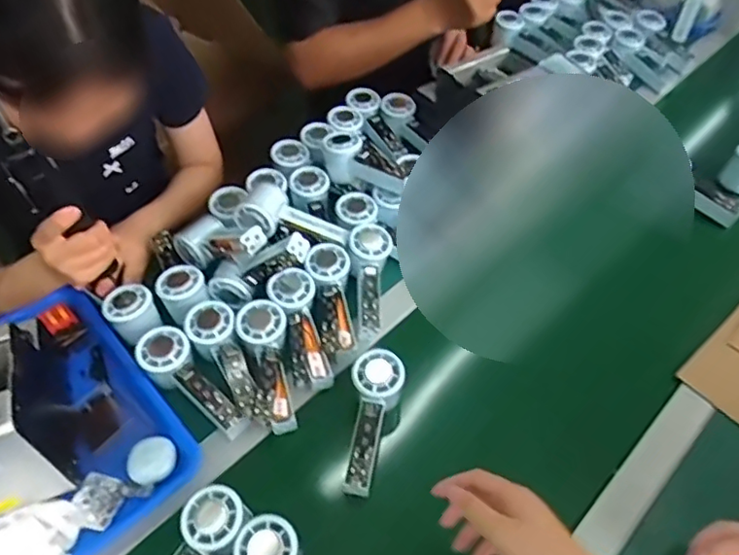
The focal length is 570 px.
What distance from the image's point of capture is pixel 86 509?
57.6 cm

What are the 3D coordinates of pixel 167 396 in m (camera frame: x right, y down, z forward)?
(-0.231, 0.136, 0.653)

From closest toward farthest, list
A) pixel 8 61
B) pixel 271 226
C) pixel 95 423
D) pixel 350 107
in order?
pixel 8 61 < pixel 95 423 < pixel 271 226 < pixel 350 107

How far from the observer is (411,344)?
108.7 cm

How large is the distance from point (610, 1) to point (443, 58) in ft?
1.46

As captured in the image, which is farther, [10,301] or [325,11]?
[325,11]

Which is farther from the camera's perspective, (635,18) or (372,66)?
(635,18)

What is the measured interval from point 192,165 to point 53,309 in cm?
31.7

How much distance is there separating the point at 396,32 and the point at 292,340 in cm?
54.7

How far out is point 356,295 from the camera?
2.373ft

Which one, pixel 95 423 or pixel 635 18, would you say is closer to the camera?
pixel 95 423

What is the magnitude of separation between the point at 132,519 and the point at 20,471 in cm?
11.8

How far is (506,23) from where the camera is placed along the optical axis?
1.07 m

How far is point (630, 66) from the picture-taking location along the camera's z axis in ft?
3.46

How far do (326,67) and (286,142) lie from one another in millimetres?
250

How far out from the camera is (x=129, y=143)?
0.83 meters

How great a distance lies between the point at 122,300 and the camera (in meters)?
0.70

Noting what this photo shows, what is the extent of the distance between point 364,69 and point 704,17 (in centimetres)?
74.7

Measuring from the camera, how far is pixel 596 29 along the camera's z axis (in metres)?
1.06

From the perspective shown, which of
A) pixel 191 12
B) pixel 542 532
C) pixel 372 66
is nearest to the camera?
pixel 542 532

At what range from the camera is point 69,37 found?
51.8cm

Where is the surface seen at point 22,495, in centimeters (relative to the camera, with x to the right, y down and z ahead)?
(-33.5, 21.0, 55.2)

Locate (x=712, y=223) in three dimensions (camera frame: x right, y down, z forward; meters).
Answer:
(0.509, -0.081, 0.848)
